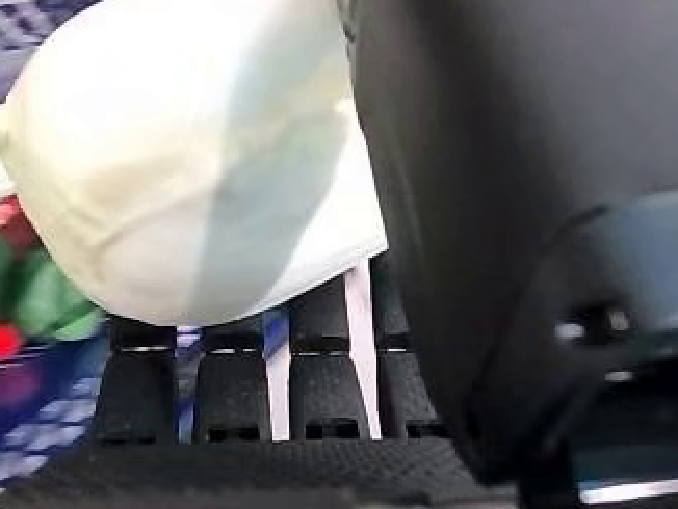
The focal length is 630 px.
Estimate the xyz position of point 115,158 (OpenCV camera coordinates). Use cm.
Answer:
(-4.4, -1.9, 12.0)

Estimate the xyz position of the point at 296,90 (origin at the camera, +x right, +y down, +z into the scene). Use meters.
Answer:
(-0.008, -0.031, 0.118)

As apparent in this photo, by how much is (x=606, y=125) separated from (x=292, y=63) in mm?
74

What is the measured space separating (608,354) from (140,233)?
9.9 centimetres

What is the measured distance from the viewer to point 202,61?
0.118 metres

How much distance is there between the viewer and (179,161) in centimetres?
12.1

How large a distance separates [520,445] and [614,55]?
0.116ft

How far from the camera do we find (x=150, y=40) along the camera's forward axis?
0.395 ft

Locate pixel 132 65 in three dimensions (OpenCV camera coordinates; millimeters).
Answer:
(-40, -37, 119)

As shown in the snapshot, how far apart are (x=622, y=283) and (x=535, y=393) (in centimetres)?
1.2

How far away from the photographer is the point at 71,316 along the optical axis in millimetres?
498

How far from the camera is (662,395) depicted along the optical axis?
0.058m

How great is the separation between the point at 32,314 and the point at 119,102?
16.69 inches

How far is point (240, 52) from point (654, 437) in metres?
0.093

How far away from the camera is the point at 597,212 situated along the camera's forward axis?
0.169 feet

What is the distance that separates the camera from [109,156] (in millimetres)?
120

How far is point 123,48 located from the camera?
120 millimetres

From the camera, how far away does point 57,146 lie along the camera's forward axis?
12.1cm
